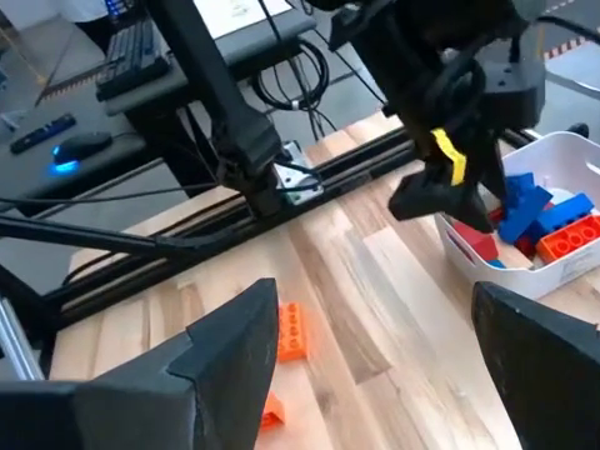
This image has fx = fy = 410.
Which of the surface at 21,46 and the surface at 468,38 is at the greater distance from the camera? the surface at 21,46
How far away from the viewer does the surface at 133,184 sit? No need to be exact. about 38 inches
Not the pixel distance, the real one: how far is the surface at 133,184 from the surface at 178,216? No need to be exact. about 12 inches
Which one is less deep in the scene, the surface at 536,48 or the surface at 149,293? the surface at 536,48
Judging from the image, how far is the surface at 468,38 from the surface at 149,293? No need to be exact. about 21 inches
Is it the case that the surface at 178,216 is closer to the camera than the surface at 558,290? no
What is the distance between the surface at 21,46 and the surface at 558,290, measured point to point? No need to be exact. about 231 inches
